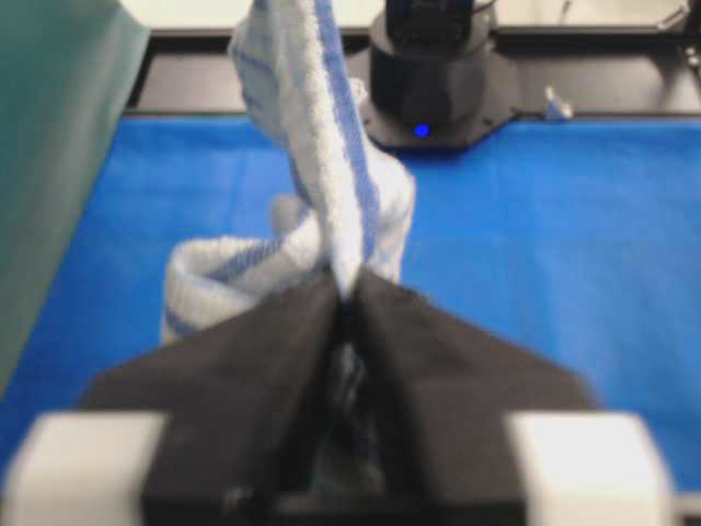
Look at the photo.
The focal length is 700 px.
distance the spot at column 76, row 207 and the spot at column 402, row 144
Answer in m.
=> 0.335 metres.
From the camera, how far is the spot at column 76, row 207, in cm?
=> 68.9 centimetres.
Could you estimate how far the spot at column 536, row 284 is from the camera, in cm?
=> 60.5 centimetres.
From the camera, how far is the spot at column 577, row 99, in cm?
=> 77.8 centimetres.
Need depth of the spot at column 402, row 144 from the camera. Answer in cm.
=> 72.3 centimetres.
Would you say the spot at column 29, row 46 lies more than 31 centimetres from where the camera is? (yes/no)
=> Yes.
